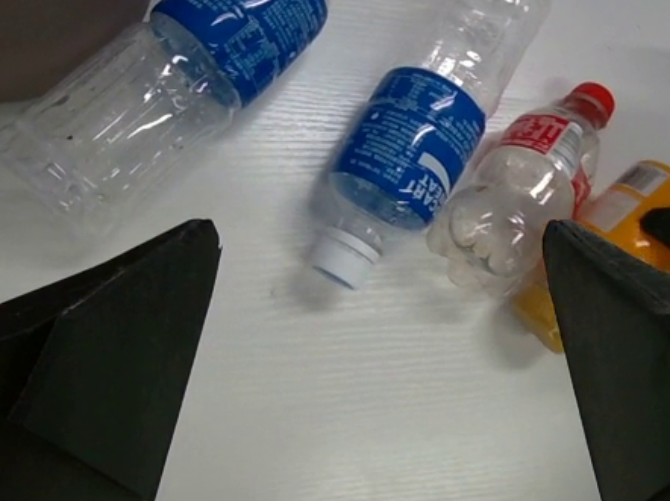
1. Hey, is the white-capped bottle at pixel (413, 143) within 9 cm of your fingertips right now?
no
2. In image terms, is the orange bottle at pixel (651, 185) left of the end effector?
no
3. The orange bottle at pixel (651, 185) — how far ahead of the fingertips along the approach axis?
Looks like 12 cm.
